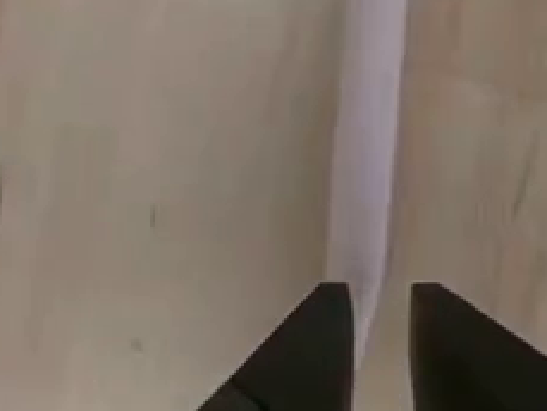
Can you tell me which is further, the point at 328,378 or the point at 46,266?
the point at 46,266

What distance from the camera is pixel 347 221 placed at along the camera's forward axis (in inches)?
4.75

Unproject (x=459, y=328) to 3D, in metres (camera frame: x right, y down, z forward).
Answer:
(0.022, 0.014, 0.088)

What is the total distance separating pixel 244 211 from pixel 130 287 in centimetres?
2.2

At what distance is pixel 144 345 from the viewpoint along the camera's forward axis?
125mm

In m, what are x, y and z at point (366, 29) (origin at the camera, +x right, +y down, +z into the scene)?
(0.014, -0.027, 0.116)

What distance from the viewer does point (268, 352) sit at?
0.082 meters

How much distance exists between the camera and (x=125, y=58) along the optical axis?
0.388 feet

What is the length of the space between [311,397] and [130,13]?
7.0 cm

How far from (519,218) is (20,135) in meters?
0.079

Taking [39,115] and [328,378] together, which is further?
[39,115]

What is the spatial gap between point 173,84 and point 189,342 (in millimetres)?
41

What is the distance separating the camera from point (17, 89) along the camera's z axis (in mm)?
120

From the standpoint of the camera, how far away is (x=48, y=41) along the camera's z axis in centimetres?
11.8

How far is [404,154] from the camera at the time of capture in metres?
0.119

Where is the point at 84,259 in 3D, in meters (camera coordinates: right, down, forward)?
(-0.029, 0.008, 0.123)

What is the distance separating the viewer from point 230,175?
12.0 cm

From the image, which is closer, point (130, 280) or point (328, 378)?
point (328, 378)

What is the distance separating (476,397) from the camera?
0.077 m

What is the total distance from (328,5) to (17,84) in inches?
1.92
